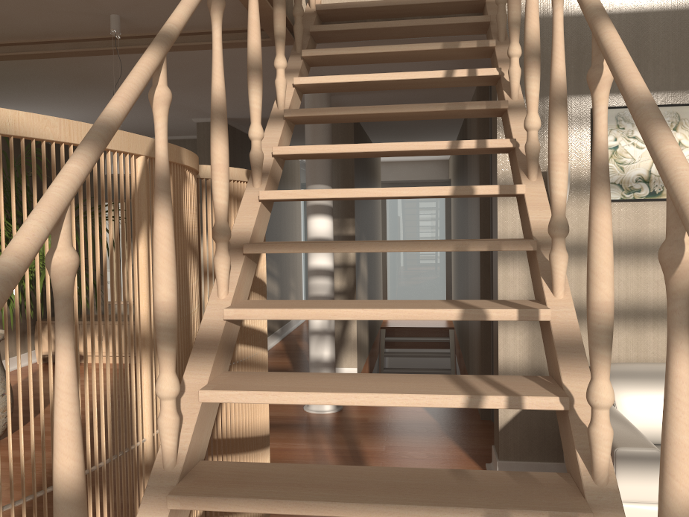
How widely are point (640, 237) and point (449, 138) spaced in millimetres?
4453

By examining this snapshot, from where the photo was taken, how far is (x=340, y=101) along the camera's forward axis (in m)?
5.30

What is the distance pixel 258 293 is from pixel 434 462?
1.75 metres

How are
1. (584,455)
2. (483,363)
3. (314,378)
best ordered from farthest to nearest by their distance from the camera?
(483,363)
(314,378)
(584,455)

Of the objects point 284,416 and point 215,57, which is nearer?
point 215,57

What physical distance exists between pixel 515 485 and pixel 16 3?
9.98 feet

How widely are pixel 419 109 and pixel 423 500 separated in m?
1.59

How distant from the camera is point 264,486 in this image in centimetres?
143

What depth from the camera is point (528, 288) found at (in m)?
3.54

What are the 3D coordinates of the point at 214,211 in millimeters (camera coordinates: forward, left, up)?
(1866, 368, 134)

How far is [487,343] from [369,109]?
8.64 ft

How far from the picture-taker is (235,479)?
4.82 ft

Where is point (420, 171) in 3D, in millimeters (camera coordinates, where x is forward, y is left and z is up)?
(10429, -1197, 1370)

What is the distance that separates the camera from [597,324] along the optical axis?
1.34 meters

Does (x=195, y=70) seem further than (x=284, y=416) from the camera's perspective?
No

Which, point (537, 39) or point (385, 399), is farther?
point (537, 39)

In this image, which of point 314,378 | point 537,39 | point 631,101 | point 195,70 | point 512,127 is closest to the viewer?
point 631,101

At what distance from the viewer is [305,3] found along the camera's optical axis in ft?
11.8

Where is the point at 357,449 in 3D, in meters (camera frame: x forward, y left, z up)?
(4.15, -0.08, -1.20)

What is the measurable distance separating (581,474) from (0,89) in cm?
462

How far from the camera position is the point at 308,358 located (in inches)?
276

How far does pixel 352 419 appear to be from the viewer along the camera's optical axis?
4.79 meters

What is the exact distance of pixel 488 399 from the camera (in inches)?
59.2
